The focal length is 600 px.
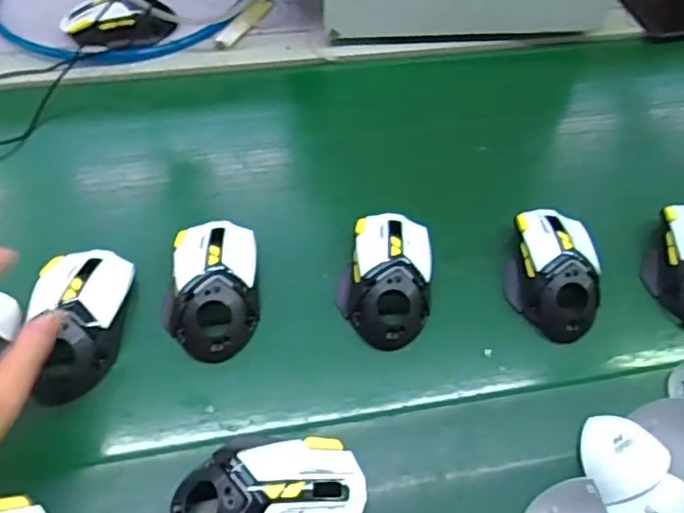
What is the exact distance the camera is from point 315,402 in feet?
1.471

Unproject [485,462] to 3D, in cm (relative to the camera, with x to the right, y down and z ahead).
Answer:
(10.0, 14.2, 41.8)

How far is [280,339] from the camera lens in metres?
0.478

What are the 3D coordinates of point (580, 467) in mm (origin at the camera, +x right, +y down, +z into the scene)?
(165, 145, 414)

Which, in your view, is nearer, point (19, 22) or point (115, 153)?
point (115, 153)

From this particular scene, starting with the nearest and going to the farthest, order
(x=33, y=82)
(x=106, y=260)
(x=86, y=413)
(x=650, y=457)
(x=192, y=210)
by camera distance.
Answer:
(x=650, y=457) < (x=86, y=413) < (x=106, y=260) < (x=192, y=210) < (x=33, y=82)

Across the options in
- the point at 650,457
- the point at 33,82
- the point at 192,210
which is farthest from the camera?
the point at 33,82

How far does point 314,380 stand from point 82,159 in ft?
1.043

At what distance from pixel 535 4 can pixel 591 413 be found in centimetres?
45.3

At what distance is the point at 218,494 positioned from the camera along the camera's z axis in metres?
0.373

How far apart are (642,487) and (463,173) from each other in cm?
31.9

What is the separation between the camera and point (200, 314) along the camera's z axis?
17.99 inches

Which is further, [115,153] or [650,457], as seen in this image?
[115,153]

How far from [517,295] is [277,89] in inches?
13.58

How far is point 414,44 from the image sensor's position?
670 mm

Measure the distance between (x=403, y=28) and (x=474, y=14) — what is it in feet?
0.260

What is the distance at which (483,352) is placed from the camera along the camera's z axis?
1.555ft

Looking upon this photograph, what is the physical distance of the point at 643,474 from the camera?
38.7cm

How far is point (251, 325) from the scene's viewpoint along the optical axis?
0.478 meters

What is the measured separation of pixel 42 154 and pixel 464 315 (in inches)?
16.49

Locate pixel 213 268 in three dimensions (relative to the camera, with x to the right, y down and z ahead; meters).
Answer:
(-0.099, 0.008, 0.471)

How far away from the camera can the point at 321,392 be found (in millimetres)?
452

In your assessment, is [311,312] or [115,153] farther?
[115,153]
